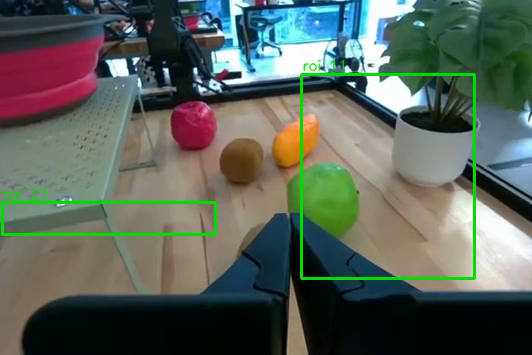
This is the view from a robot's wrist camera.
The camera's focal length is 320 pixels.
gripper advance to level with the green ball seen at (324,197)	18.6 cm.
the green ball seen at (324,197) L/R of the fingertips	Right.
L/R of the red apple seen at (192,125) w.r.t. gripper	Left.
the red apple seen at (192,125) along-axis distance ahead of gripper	41.2 cm.
